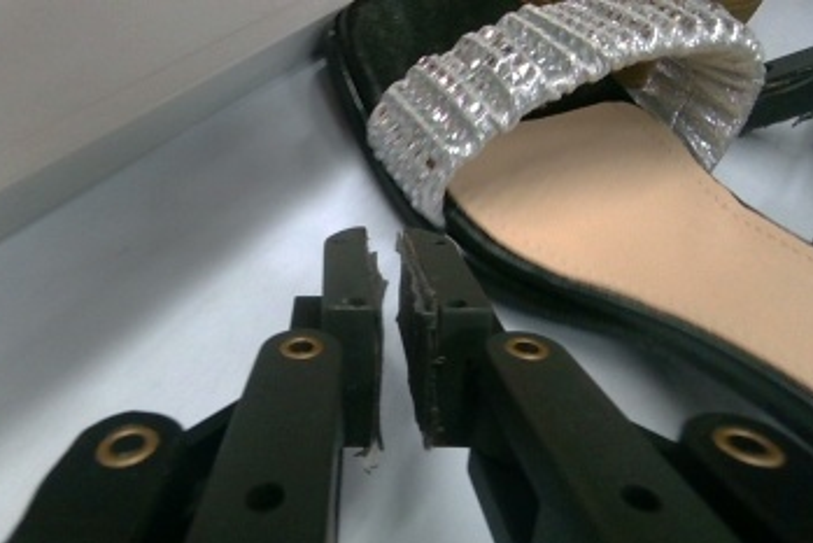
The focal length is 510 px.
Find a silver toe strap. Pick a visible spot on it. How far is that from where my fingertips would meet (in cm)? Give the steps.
Where the fingertips would meet: pixel (397, 289), depth ≈ 11.2 cm
Silver toe strap: pixel (560, 80), depth ≈ 10.8 cm
Forward = object depth - fingertip depth = 10.8 - 11.2 = -0.4 cm
Right of the fingertips ≈ 3.5 cm
Down from the fingertips ≈ -4.5 cm
Straight-line distance = √(forward² + right² + down²) = √((-0.4)² + 3.5² + (-4.5)²) = 5.7 cm
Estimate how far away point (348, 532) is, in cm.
9.9
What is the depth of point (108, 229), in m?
0.120
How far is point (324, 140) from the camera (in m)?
0.144
